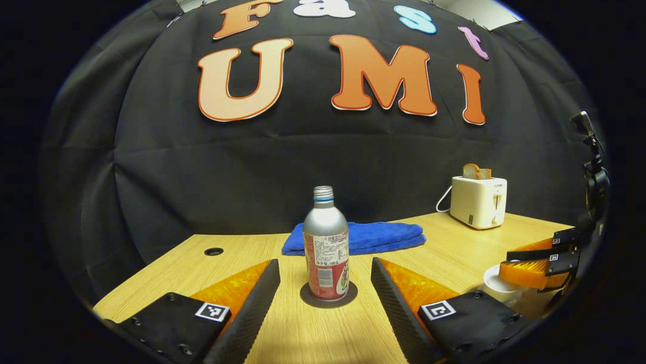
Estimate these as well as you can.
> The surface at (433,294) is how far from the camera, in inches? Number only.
3.1
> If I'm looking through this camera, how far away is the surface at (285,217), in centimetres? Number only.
54.6
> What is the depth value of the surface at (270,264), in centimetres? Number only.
12.8
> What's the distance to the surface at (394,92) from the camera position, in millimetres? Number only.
505
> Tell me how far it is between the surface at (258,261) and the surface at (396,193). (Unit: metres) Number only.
0.464
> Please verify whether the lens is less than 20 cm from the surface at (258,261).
No
